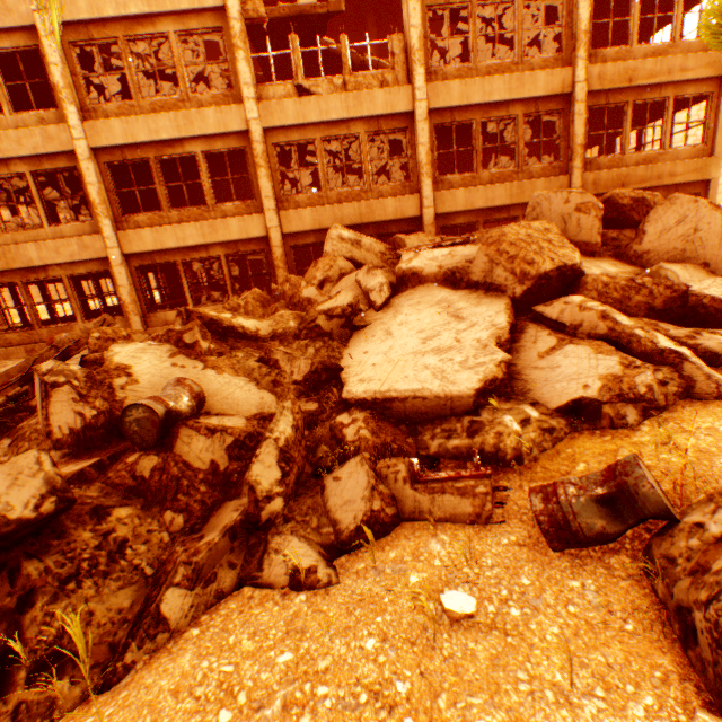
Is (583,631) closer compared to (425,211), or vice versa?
(583,631)

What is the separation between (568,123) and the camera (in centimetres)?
1155

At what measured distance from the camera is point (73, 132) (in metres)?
10.3

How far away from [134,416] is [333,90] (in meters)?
11.1

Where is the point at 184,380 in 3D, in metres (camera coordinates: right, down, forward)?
(-2.24, 0.25, 4.58)

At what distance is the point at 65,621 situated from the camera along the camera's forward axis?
8.72 ft

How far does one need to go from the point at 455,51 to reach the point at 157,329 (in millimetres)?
15439

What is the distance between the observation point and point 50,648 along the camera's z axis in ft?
8.34

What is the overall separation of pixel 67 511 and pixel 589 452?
502 centimetres

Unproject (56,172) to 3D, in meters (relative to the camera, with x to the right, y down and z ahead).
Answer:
(-9.08, -5.64, 10.78)

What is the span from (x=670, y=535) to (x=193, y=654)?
3452mm

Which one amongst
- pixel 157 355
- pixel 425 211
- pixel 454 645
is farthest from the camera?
pixel 425 211

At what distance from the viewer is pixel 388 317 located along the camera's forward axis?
277 inches

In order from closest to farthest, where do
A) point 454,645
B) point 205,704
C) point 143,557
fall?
1. point 205,704
2. point 454,645
3. point 143,557

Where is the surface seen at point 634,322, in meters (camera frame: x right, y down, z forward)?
(3.69, -0.52, 4.87)

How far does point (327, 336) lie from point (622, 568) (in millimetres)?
5077

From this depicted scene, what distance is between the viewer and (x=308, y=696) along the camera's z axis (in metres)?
2.07

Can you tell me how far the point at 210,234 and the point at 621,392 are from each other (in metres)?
11.5

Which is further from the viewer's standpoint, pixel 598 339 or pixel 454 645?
pixel 598 339

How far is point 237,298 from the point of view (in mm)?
8258

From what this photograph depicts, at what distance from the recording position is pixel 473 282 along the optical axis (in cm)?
691

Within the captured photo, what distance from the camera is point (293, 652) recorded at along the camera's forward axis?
2357mm

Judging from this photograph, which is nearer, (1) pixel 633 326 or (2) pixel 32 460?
(2) pixel 32 460
